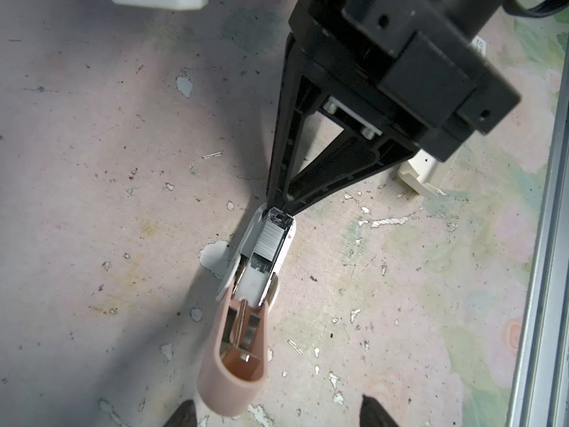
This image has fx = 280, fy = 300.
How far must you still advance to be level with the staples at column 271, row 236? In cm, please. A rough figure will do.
9 cm
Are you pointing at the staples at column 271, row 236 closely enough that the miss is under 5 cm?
yes
